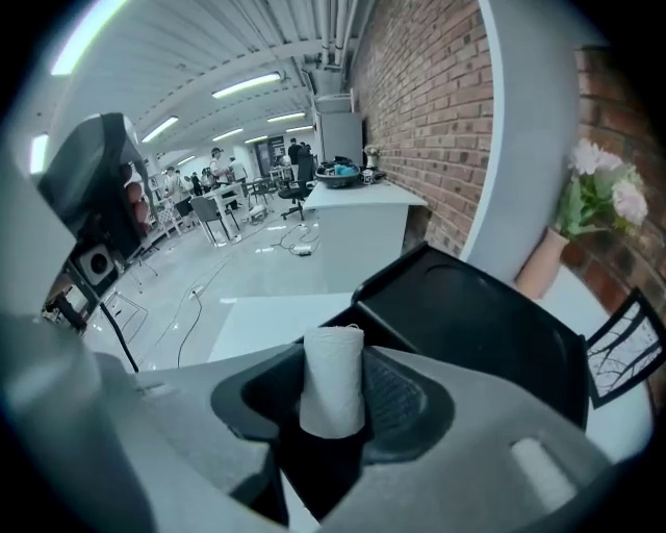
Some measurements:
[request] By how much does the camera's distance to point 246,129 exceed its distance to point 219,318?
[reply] Around 219.9 centimetres
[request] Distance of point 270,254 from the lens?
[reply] Around 181.6 centimetres
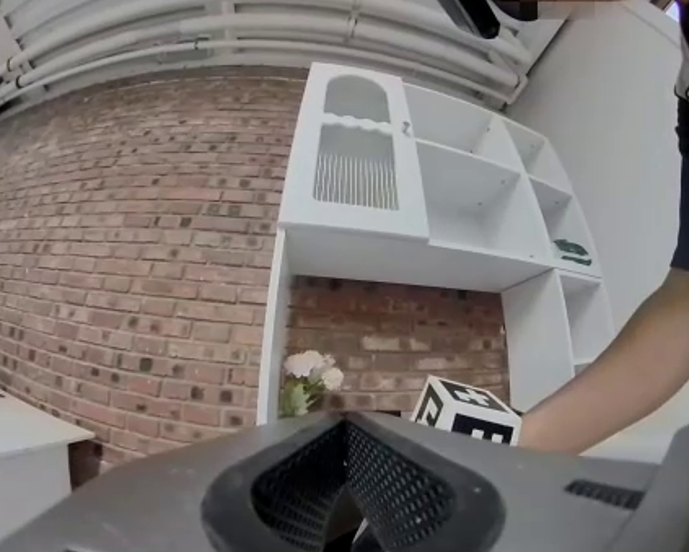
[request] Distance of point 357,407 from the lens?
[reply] Around 66.1 centimetres
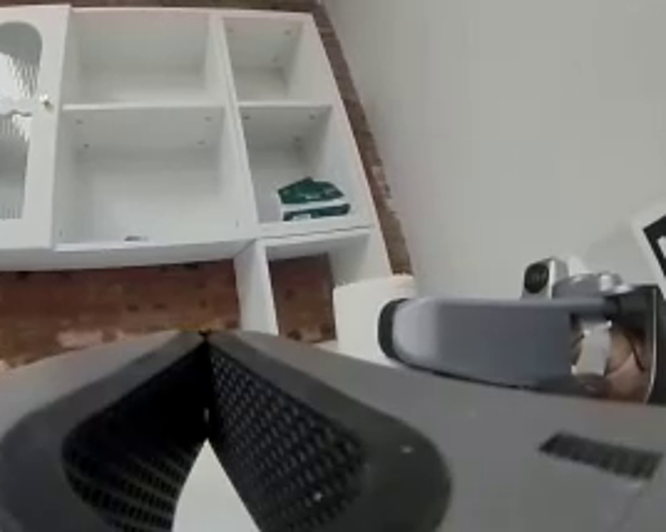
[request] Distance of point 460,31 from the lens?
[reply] Around 101.7 centimetres
